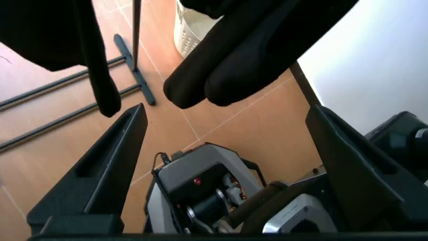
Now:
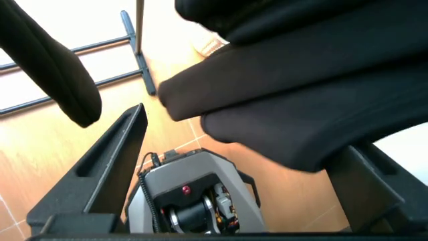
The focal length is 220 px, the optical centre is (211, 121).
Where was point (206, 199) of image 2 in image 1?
[218, 191]
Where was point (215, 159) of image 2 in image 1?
[218, 150]
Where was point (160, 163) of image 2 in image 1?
[170, 160]
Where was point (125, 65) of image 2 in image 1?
[123, 83]
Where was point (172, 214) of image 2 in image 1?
[188, 208]
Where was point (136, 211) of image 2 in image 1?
[154, 208]
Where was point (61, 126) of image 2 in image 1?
[74, 144]
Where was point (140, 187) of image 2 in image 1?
[155, 184]
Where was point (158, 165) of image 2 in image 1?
[169, 162]
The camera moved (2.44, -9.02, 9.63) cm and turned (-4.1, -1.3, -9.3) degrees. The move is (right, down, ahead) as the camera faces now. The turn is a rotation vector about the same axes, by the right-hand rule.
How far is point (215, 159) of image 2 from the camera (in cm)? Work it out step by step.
Match in image 1: (218, 150)
Lens distortion: small
Without the rotation = (218, 150) rotated by (4.1, 1.3, 9.3) degrees = (219, 135)
Shift in y = 135 - 159 = -24 px
Pixels from centre = 135 - 121 = 14 px
Depth = (focal length * move down - pixels from centre * move ahead) / shift = (220 * (-9.02) - 14 * 9.63) / (-24) = (-1984.4 - 134.82) / (-24) = -2119.22 / (-24) = 88.3 cm
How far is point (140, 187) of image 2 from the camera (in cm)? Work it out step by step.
Match in image 1: (155, 184)
Lens distortion: small
Without the rotation = (155, 184) rotated by (4.1, 1.3, 9.3) degrees = (153, 158)
Shift in y = 158 - 187 = -29 px
Pixels from centre = 158 - 121 = 37 px
Depth = (focal length * move down - pixels from centre * move ahead) / shift = (220 * (-9.02) - 37 * 9.63) / (-29) = (-1984.4 - 356.31) / (-29) = -2340.71 / (-29) = 80.7 cm
